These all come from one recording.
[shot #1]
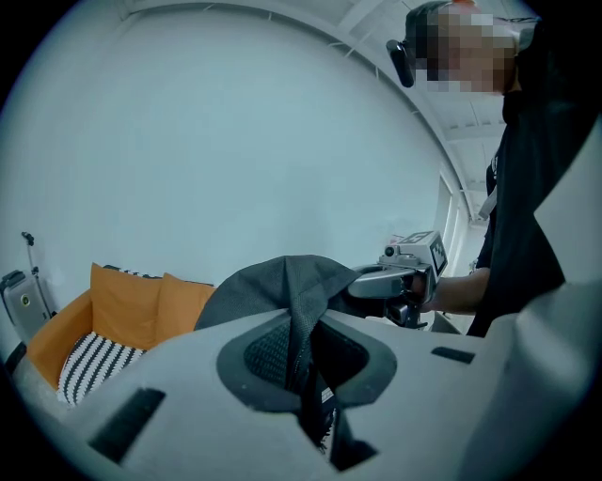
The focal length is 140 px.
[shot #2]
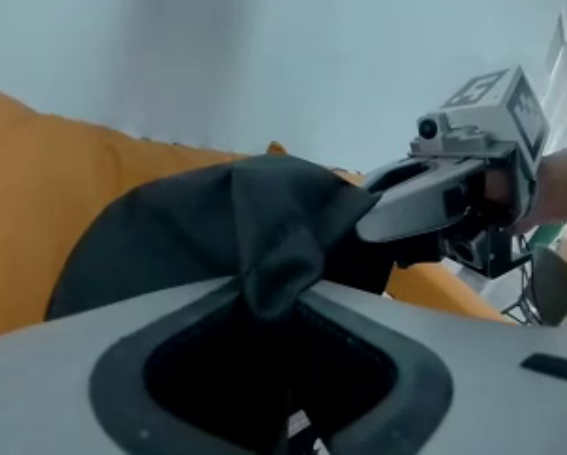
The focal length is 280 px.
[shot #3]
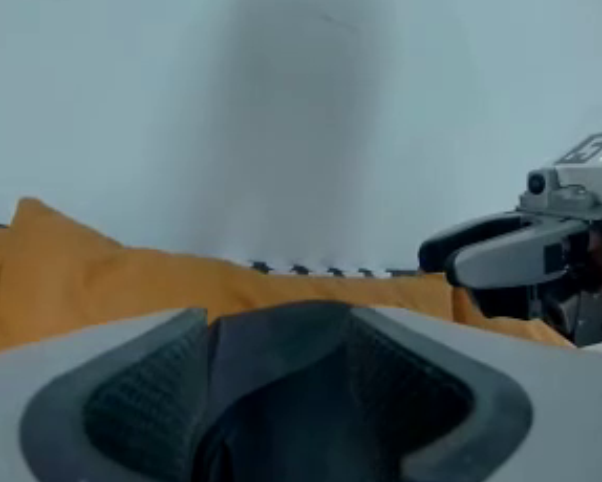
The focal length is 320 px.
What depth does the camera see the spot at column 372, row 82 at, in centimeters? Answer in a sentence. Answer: The distance from the camera to the spot at column 372, row 82 comes out to 41.9 cm.
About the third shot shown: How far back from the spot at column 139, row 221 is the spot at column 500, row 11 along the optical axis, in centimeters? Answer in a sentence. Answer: How much farther the spot at column 500, row 11 is than the spot at column 139, row 221 from the camera: 7.5 cm.
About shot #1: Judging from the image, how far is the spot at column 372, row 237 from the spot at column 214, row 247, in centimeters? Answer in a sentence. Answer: The spot at column 372, row 237 and the spot at column 214, row 247 are 106.2 cm apart.
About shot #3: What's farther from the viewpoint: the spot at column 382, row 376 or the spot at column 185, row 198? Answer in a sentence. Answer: Of the spot at column 382, row 376 and the spot at column 185, row 198, the more remote from the camera is the spot at column 185, row 198.
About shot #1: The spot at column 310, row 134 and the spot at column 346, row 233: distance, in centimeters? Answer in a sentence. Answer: The real-world distance between the spot at column 310, row 134 and the spot at column 346, row 233 is approximately 66.4 cm.
